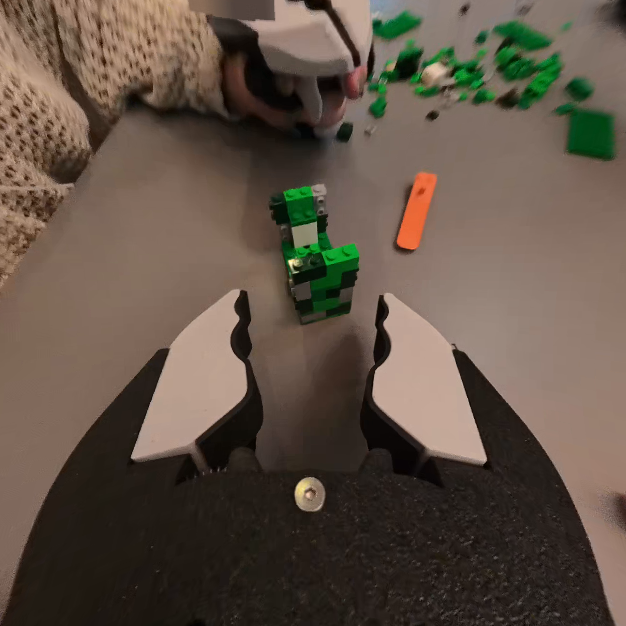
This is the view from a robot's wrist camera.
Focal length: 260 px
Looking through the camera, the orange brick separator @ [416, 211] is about 20.0cm away.
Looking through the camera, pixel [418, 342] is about 9.3cm away.
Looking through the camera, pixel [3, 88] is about 19.1cm away.
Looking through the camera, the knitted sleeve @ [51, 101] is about 22.0cm away.
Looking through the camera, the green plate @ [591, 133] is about 23.2cm away.
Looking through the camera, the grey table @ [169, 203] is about 22.3cm away.
